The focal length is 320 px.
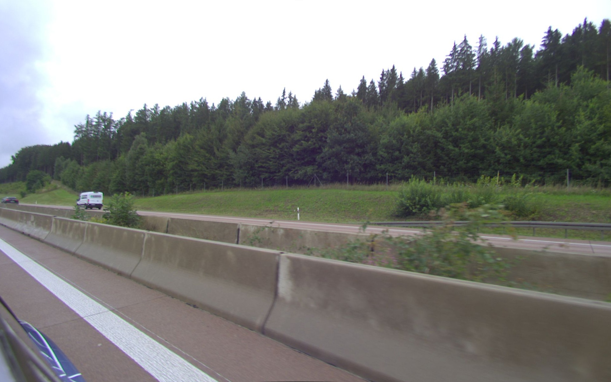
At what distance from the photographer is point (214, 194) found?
2022 inches

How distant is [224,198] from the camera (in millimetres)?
46759

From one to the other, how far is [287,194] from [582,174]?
1158 inches

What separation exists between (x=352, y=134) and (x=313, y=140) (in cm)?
520

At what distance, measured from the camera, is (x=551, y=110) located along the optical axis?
28767 mm

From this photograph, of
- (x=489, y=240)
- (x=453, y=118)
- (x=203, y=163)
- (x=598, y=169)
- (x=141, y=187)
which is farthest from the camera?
(x=141, y=187)

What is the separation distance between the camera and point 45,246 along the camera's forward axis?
30.6 ft

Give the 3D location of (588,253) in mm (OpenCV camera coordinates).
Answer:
(8500, 1833, 9361)

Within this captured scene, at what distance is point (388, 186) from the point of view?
109 feet

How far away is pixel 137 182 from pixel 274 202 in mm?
55284

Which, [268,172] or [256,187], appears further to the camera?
[256,187]

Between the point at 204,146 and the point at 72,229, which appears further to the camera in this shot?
the point at 204,146

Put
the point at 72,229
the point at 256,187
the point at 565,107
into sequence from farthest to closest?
the point at 256,187
the point at 565,107
the point at 72,229

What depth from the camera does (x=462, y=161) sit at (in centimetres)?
3125

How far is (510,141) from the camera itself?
2946 centimetres

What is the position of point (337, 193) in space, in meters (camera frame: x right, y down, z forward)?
(4.01, 0.38, 34.86)

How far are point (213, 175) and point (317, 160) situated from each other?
24.8m

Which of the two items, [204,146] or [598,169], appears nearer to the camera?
[598,169]

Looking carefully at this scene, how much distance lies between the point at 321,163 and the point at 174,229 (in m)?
33.3

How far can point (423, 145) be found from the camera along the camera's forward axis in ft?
116

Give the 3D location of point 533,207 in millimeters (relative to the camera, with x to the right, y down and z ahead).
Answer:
(15475, 1156, 21104)

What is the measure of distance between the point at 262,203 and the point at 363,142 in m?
14.5

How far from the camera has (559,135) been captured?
2722cm
